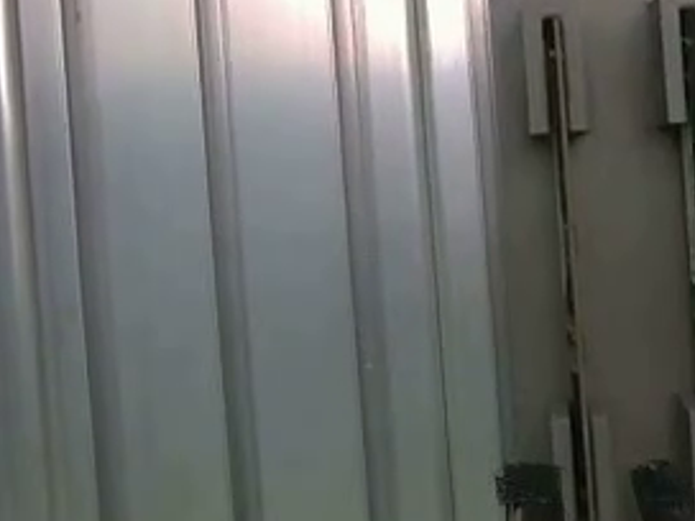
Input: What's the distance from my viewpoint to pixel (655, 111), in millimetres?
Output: About 271 millimetres.
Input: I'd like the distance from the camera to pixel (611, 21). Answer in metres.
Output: About 0.271 metres.
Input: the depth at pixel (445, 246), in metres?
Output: About 0.294 metres.
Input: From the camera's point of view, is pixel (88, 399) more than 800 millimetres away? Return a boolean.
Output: False
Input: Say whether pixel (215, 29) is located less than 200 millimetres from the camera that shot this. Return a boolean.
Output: False
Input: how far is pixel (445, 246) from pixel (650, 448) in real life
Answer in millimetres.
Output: About 81 millimetres.
